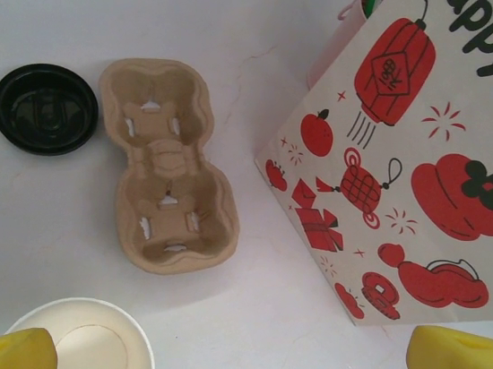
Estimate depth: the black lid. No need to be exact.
339 mm
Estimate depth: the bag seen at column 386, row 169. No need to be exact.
251 mm
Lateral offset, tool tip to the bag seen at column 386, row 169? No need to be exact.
113 mm right
